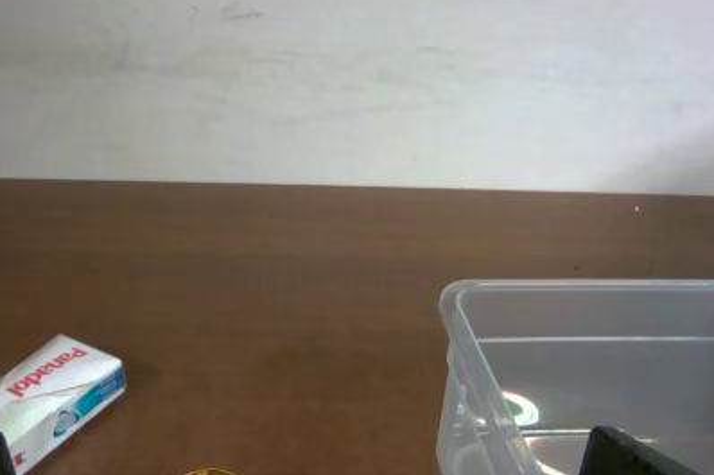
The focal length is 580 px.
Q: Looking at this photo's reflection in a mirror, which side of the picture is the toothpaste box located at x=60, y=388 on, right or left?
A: right
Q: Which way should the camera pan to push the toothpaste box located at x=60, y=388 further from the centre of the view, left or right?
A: right
